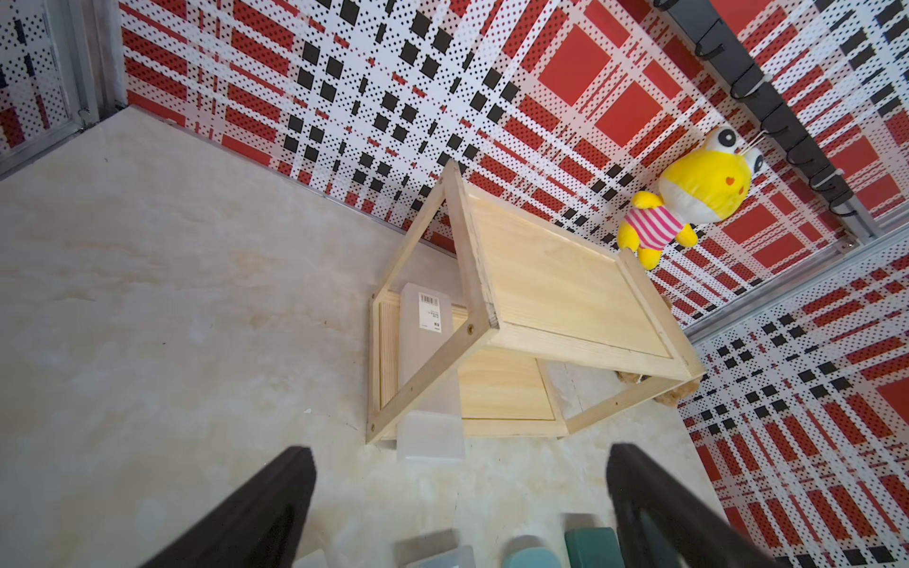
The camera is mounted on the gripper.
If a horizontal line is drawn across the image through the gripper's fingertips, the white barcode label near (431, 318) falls above it.
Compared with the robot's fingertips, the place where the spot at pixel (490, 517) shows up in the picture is lower.
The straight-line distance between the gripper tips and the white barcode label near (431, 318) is 33.5 centimeters.
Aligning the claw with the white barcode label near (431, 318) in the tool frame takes 3.7 centimeters left and 14.8 centimeters down.
